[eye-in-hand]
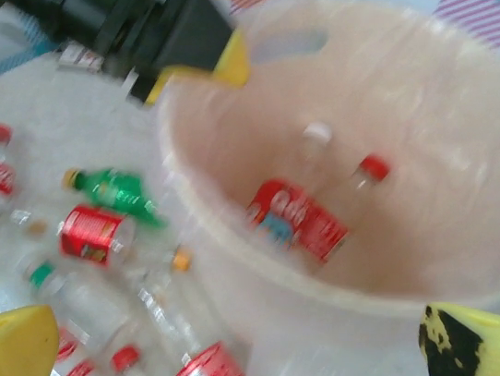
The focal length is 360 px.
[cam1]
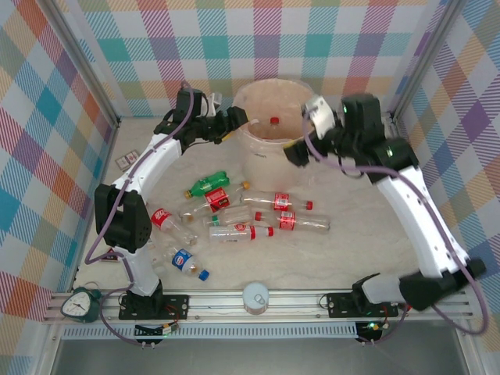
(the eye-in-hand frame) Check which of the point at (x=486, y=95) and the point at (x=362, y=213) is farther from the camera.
The point at (x=362, y=213).

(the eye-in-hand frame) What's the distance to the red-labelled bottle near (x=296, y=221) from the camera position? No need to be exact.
Approximately 36 centimetres.

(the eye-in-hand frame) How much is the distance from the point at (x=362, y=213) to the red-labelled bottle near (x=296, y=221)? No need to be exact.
Approximately 9 centimetres.

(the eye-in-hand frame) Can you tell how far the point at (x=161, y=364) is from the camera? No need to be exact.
Approximately 41 centimetres.

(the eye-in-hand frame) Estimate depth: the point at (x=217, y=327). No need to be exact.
Approximately 44 centimetres.

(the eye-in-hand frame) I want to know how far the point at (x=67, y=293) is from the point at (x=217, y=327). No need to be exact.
Approximately 18 centimetres.

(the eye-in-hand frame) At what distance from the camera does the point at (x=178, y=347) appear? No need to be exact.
Approximately 42 centimetres.

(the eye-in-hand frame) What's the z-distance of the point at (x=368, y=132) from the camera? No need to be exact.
Approximately 40 centimetres.

